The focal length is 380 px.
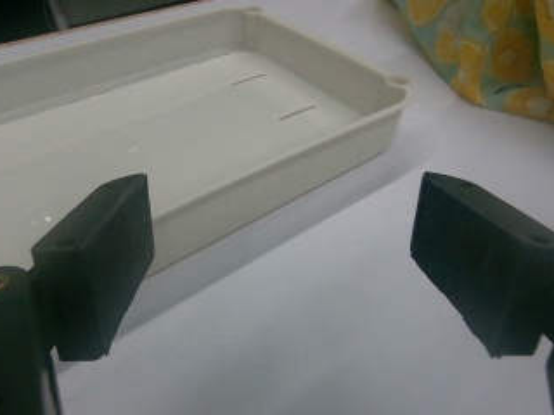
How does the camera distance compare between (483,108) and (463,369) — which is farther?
(483,108)

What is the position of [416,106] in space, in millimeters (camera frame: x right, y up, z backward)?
(109, 80, -300)

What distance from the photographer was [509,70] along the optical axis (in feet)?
0.97

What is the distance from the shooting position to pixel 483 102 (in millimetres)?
299

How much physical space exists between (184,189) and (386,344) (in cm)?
13.7

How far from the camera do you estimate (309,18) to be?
43.0 cm

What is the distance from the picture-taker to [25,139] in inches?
9.79

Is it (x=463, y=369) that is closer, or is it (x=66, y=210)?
(x=463, y=369)

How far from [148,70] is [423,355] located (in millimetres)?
290

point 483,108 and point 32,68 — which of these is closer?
point 32,68

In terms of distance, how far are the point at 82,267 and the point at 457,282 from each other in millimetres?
83

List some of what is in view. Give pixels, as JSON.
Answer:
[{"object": "tray", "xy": [326, 130]}]

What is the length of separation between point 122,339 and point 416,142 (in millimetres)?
220

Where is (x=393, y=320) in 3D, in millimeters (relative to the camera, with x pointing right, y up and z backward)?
(52, -51, -169)

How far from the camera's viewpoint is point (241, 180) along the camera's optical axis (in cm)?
17.8

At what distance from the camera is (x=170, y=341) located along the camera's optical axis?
15.7 centimetres

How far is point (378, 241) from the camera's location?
202 millimetres

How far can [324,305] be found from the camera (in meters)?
0.17
